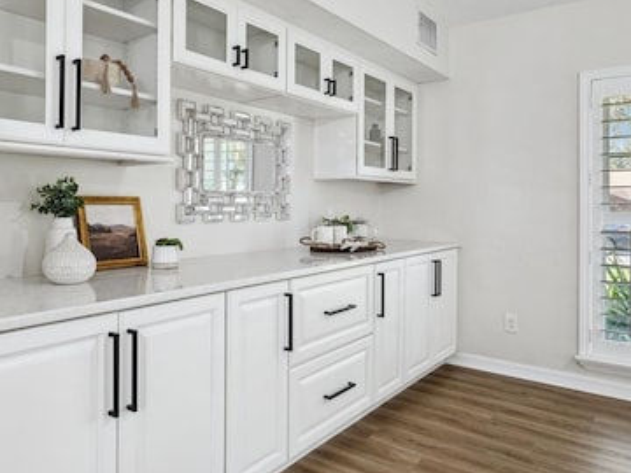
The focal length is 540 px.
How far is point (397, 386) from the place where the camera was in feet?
10.5

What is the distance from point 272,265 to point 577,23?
2594mm

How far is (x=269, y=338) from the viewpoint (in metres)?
2.14

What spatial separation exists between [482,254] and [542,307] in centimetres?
49

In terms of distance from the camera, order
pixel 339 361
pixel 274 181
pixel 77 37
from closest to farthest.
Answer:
pixel 77 37 < pixel 339 361 < pixel 274 181

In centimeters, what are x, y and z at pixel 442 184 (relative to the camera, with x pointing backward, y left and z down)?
(-406, -91, -39)

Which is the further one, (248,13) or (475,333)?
(475,333)

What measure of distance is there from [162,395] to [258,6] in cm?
175

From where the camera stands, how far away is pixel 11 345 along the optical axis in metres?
1.25

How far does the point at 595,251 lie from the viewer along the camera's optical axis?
11.6 ft

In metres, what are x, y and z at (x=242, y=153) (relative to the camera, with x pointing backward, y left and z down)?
(-2.89, 0.40, -0.46)

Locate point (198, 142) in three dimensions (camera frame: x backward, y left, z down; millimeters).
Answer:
(-2596, 582, -467)

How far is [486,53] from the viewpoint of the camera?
383 cm

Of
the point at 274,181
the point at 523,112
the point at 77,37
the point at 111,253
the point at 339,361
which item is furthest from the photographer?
the point at 523,112

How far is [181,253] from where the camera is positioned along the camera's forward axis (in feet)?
8.37

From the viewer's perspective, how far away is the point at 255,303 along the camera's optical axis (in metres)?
2.06

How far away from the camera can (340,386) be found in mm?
2656

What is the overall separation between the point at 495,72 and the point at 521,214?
0.99 m

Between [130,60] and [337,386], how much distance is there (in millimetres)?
1730

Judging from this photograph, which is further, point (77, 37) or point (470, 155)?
point (470, 155)

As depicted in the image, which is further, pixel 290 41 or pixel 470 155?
pixel 470 155

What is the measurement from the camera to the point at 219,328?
6.20 ft

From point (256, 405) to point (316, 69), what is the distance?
1775 mm
